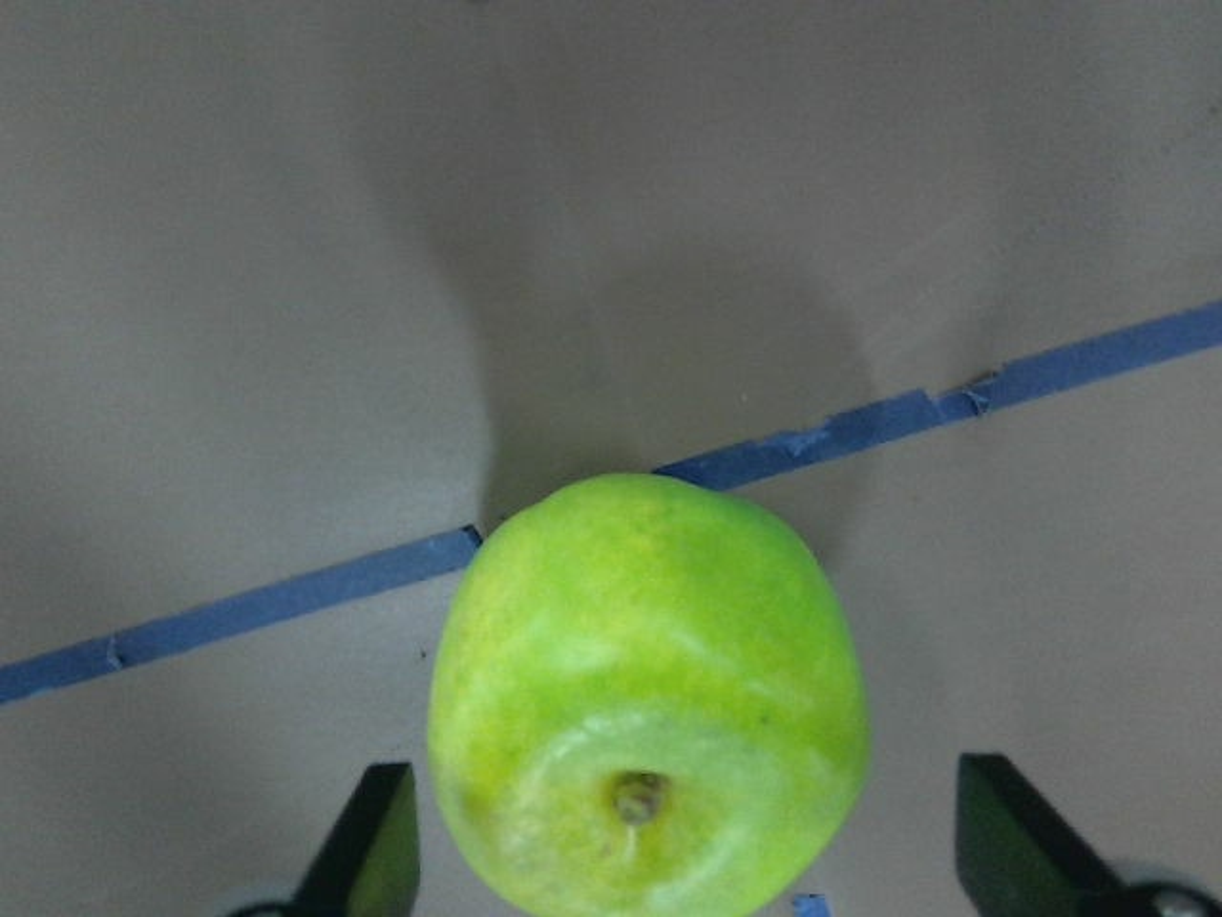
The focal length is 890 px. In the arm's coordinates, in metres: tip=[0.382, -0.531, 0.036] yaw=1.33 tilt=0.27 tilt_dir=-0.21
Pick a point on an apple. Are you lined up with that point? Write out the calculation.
Apple: at (652, 726)
Spot straight below the gripper: (680, 778)
Error right in the picture ≈ -0.006 m
Error up in the picture ≈ 0.026 m
Picture right, in the arm's axes = (cos(yaw), sin(yaw)) = (cos(1.33), sin(1.33)) = (0.238, 0.971)
Picture up, in the arm's axes = (-sin(yaw), cos(yaw)) = (-0.971, 0.238)
Move = error right × picture right + error up × picture up = -0.006 × (0.238, 0.971) + 0.026 × (-0.971, 0.238) = (-0.027, 0.000) m
Target = tip + move = (0.382, -0.531) + (-0.027, 0.000) = (0.355, -0.531) m
Length of the move = √((-0.027)² + 0.000²) = 0.027 m
Lined up (within 0.02 m)? 0.027 ≥ 0.02, so no
